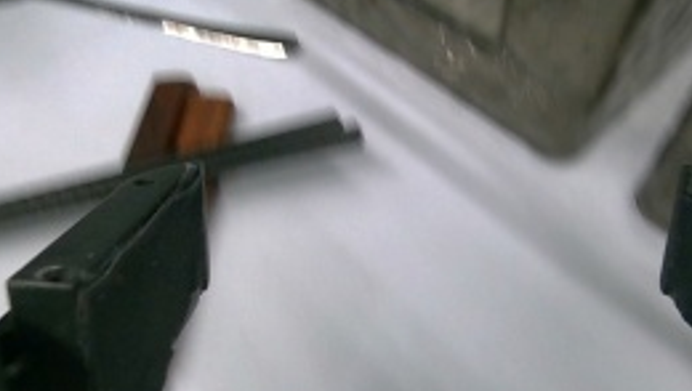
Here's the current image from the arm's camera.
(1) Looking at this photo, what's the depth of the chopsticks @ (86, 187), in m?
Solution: approximately 0.18 metres
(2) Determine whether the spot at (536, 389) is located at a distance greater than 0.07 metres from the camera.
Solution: yes
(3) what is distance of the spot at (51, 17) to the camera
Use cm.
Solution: approximately 26 centimetres
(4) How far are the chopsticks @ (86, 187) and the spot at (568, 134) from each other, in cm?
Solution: approximately 15 centimetres
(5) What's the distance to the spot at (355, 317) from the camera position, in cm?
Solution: approximately 17 centimetres
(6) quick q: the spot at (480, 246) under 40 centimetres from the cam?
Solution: yes
